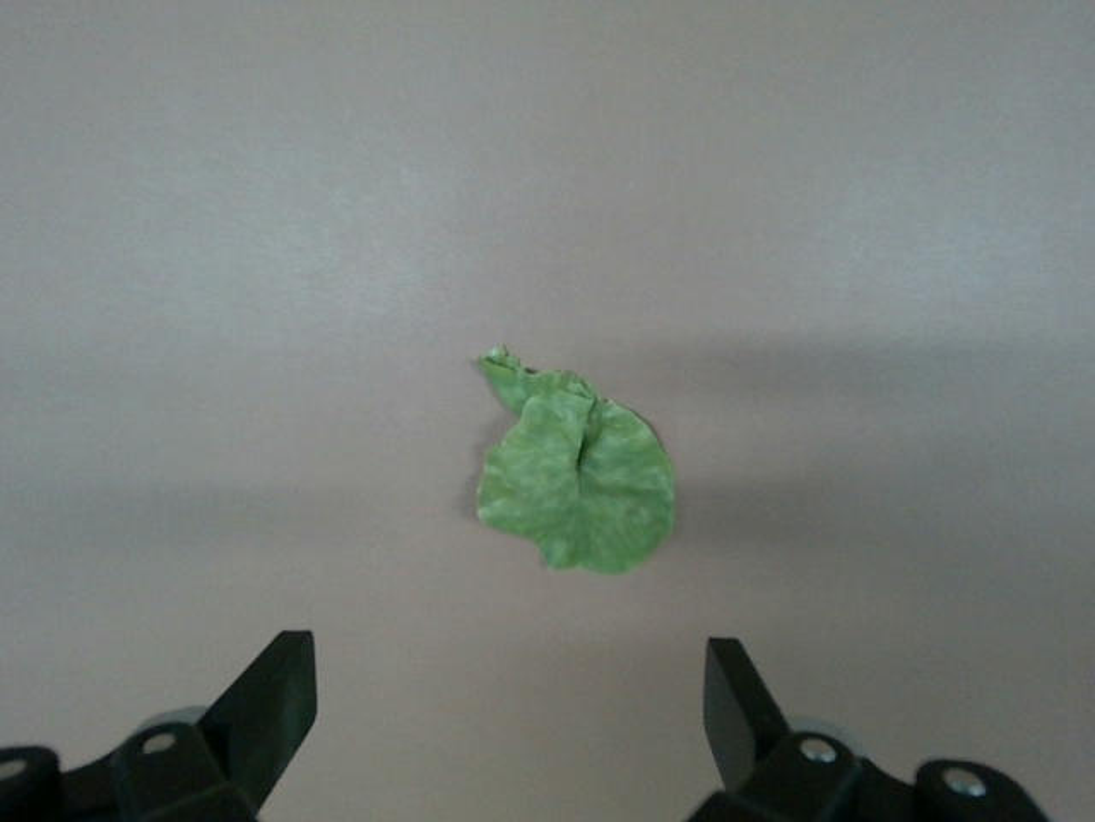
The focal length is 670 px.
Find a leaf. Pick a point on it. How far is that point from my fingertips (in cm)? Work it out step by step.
Where the fingertips would meet: at (511, 669), depth ≈ 16.4 cm
Leaf: at (575, 480), depth ≈ 37.0 cm
Ahead = object depth - fingertip depth = 37.0 - 16.4 = 20.6 cm
Right of the fingertips ≈ 2.3 cm
Down from the fingertips ≈ -2.8 cm
Straight-line distance = sqrt(ahead^2 + right^2 + down^2) = sqrt(20.6^2 + 2.3^2 + (-2.8)^2) = 20.9 cm
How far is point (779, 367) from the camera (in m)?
0.37
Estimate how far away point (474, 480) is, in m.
0.38
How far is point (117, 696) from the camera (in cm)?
40.0
